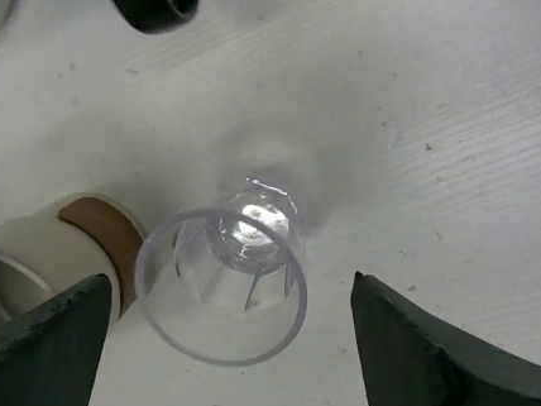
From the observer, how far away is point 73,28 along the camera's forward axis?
22.3cm

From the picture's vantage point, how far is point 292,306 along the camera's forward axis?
249 millimetres

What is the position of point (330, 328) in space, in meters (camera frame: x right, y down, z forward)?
(0.030, 0.064, 0.250)

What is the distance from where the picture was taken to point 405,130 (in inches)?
8.31

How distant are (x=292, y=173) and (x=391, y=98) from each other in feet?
0.175

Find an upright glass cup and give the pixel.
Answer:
(221,286)

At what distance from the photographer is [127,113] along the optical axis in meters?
0.232

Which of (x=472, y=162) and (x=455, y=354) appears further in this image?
(x=472, y=162)

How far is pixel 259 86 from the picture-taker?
216 mm

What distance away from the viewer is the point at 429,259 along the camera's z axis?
0.228 metres

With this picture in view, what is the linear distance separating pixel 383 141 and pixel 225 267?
0.326ft

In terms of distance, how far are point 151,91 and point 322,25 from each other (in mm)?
82

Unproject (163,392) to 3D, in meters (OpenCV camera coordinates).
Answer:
(-0.064, 0.113, 0.286)

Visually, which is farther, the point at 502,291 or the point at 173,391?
the point at 173,391

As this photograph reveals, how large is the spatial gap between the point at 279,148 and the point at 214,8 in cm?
6.5

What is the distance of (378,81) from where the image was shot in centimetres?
20.7

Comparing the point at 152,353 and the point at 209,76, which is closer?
the point at 209,76

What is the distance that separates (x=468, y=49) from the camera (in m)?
0.197
